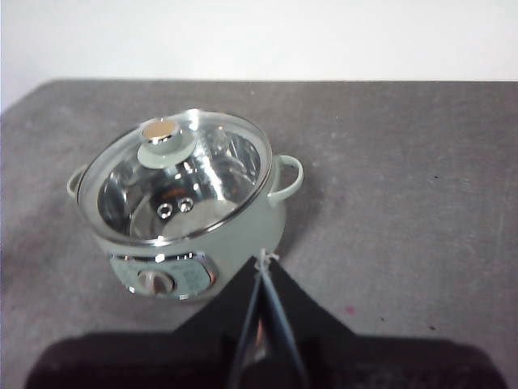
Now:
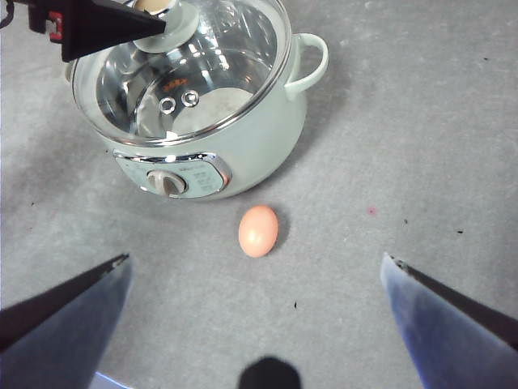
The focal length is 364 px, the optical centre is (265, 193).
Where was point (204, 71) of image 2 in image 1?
[195, 185]
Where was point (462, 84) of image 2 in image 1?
[418, 197]
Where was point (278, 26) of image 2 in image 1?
[261, 150]
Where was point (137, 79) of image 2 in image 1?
[135, 189]
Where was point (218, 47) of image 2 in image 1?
[208, 166]
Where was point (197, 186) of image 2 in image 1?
[185, 285]
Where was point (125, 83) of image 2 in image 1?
[124, 192]
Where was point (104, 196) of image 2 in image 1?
[88, 300]
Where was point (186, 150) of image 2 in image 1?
[177, 250]
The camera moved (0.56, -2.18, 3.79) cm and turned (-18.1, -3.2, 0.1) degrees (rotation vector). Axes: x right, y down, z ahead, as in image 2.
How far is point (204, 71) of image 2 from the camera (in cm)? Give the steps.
Match in image 1: (195, 185)
Lens distortion: small
With the camera's turn undone = (195, 185) rotated by (18.1, 3.2, -0.1) degrees = (212, 66)
Parallax in x = 212 − 204 = 8 px, too small to triangulate
Estimated depth ≈ 47.5 cm
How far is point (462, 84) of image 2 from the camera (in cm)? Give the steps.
Match in image 1: (418, 197)
Lens distortion: small
With the camera's turn undone = (418, 197) rotated by (18.1, 3.2, -0.1) degrees = (451, 77)
Parallax in x = 451 − 462 = -11 px
Pixels from centre = 451 − 265 = 186 px
Depth = (focal length × move right − pixels from centre × move ahead) / parallax = (364 × 0.56 − 186 × 3.79) / (-11) = (203.84 − 704.94) / (-11) = -501.1 / (-11) = 45.6 cm
